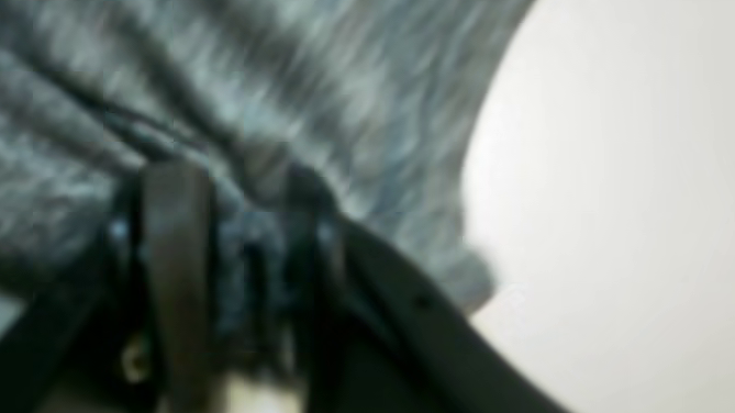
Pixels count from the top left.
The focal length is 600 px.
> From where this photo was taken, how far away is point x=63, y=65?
10.1 cm
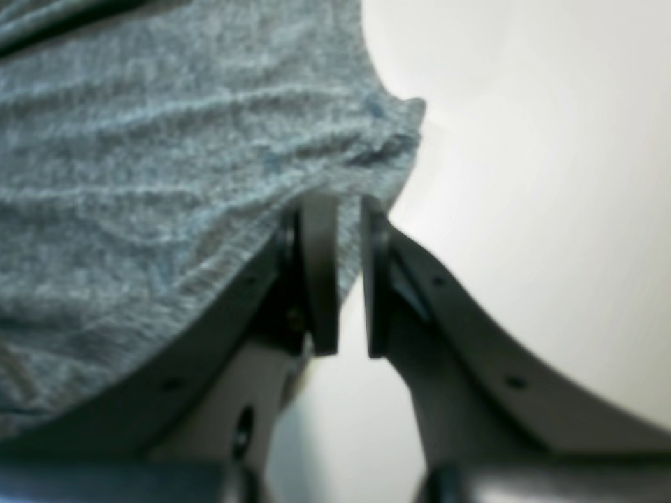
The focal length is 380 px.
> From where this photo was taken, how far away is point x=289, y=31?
22.9 cm
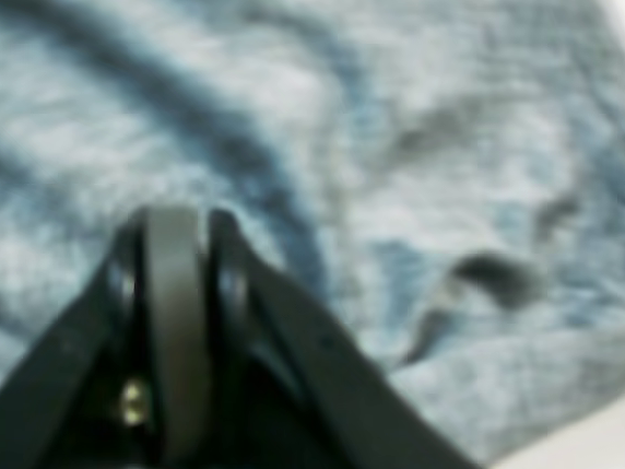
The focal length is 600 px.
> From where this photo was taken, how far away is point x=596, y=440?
14.2 cm
